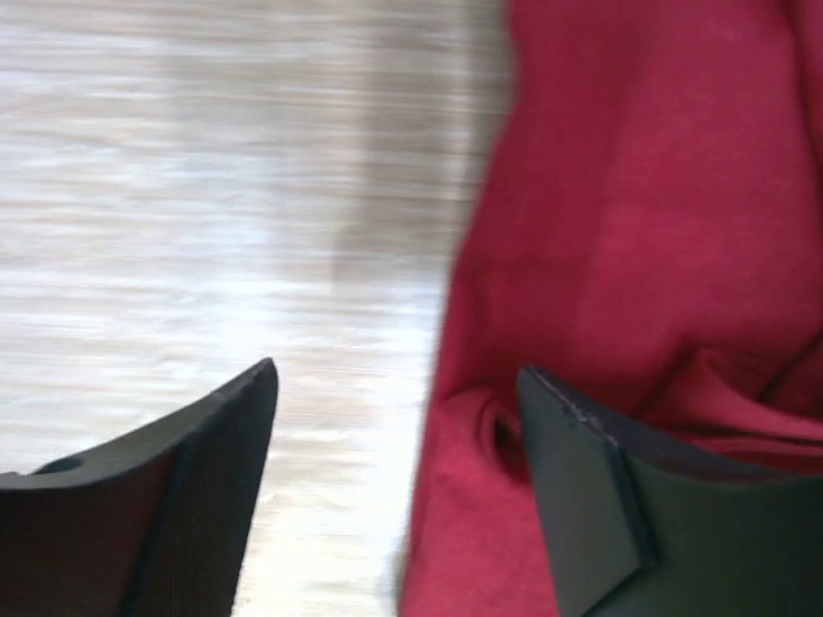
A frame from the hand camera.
The side-to-side move that centers the gripper on the fabric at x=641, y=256 is 0.078 m to the right.
From the viewpoint of this photo, the fabric is 0.163 m away.
